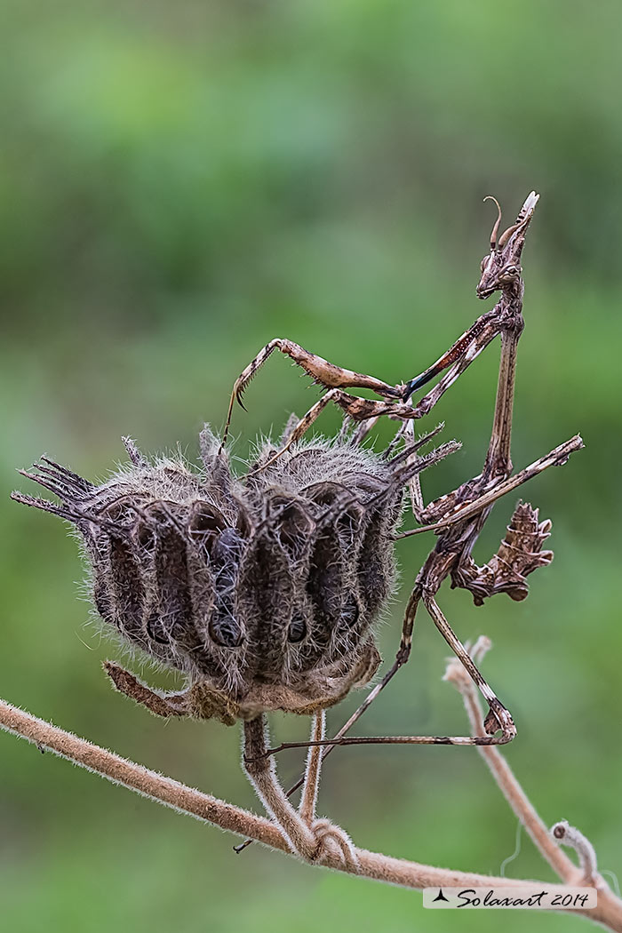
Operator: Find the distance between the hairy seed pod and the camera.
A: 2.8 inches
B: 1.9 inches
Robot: A
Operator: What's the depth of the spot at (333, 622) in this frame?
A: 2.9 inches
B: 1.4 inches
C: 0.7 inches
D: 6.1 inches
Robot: A
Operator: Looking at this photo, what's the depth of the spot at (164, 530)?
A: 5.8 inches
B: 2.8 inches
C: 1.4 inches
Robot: B
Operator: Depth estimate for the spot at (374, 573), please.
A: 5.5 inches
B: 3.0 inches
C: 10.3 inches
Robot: B
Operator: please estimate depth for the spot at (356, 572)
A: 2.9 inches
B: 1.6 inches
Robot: A
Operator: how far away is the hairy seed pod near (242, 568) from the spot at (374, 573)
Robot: 0.3 inches.
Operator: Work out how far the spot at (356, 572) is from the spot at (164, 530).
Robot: 0.4 inches.
